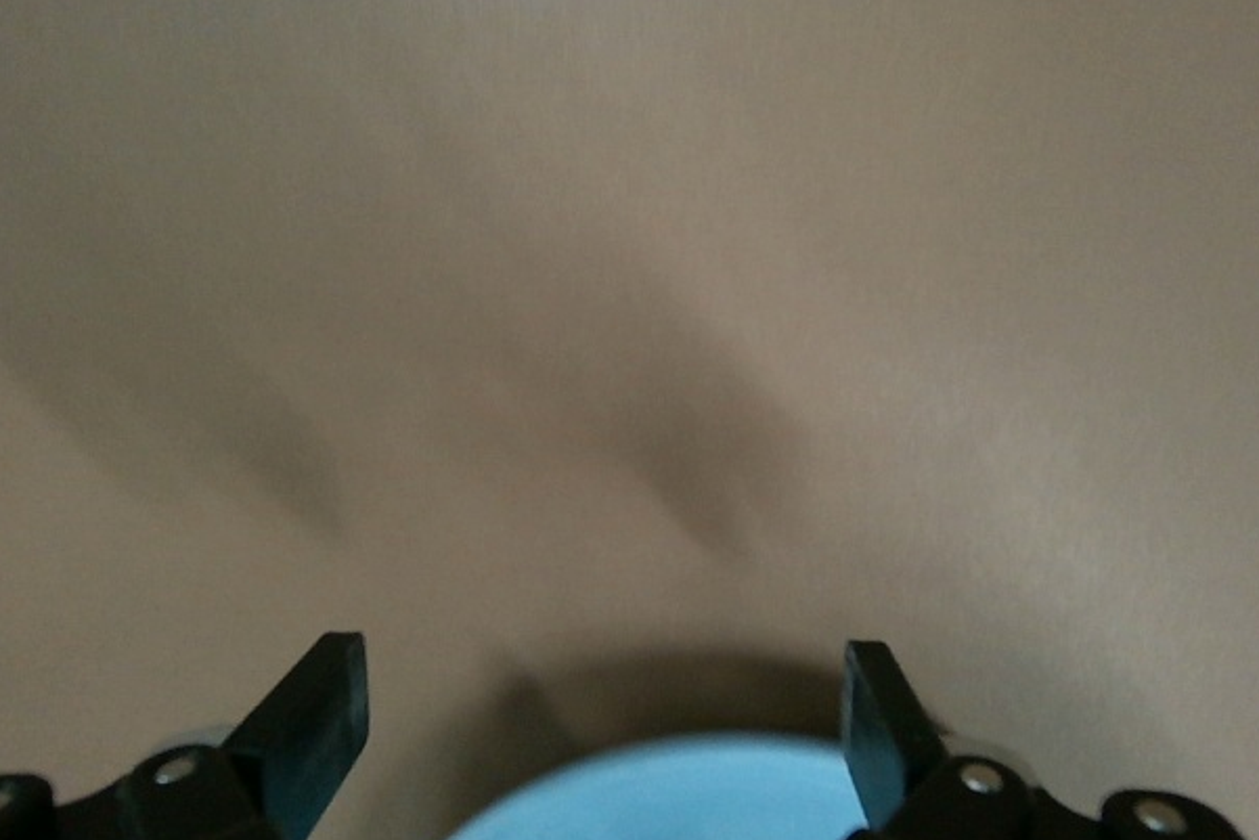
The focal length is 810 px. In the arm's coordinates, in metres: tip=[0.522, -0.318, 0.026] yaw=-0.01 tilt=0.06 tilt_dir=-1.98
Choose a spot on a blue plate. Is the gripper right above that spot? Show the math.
Blue plate: pixel (700, 801)
Going straight down, the gripper lands at: (618, 609)
Offset right in the picture ≈ 0.019 m
Offset up in the picture ≈ -0.046 m
Picture right, in the arm's axes = (cos(yaw), sin(yaw)) = (cos(-0.01), sin(-0.01)) = (1.000, -0.010)
Picture up, in the arm's axes = (-sin(yaw), cos(yaw)) = (0.010, 1.000)
Move = offset right * picture right + offset up * picture up = 0.019 * (1.000, -0.010) + (-0.046) * (0.010, 1.000) = (0.019, -0.046) m
Target = tip + move = (0.522, -0.318) + (0.019, -0.046) = (0.541, -0.364) m
Length of the move = sqrt(0.019^2 + (-0.046)^2) = 0.050 m
Lined up (within 0.02 m)? 0.050 >= 0.02, so no
